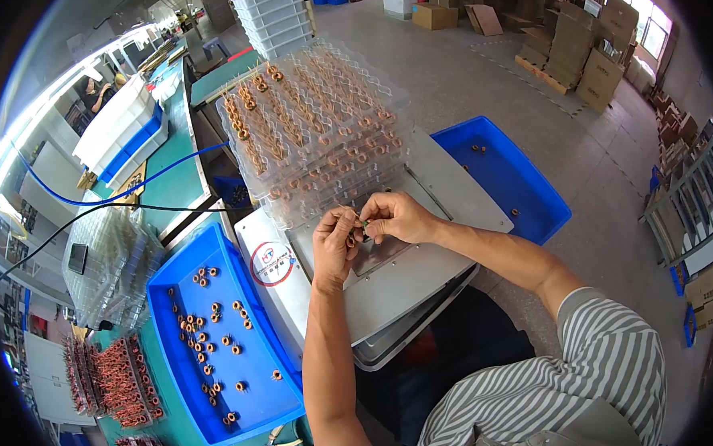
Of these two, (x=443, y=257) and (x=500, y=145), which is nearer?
(x=443, y=257)

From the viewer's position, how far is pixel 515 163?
61.0 cm

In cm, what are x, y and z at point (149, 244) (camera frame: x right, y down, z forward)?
(-59.0, 5.6, 51.3)

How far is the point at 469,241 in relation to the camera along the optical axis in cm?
35.1

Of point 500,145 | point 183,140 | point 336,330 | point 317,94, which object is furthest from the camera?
point 183,140

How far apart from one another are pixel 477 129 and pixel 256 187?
69.2 cm

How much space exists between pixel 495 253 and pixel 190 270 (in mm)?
650

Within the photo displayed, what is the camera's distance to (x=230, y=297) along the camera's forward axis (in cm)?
47.5

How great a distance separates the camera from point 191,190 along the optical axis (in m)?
0.635

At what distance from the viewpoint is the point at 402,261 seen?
437 millimetres

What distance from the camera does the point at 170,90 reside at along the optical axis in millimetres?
1078

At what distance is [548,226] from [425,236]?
1.461 ft

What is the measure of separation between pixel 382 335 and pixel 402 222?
0.307 metres

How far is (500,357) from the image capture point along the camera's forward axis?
42.3 centimetres

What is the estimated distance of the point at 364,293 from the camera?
42.1cm

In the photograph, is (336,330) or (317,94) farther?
(317,94)

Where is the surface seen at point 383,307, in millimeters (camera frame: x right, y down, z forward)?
(46, 144, 404)

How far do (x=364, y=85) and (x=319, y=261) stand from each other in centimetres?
31.7

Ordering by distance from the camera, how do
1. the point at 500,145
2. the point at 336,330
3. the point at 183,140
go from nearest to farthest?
the point at 336,330 → the point at 500,145 → the point at 183,140

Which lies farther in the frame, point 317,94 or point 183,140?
point 183,140

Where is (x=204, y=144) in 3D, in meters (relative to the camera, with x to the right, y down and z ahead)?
(-0.566, -0.296, 0.754)

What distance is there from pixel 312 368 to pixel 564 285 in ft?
1.320

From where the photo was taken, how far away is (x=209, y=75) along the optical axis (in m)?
1.112
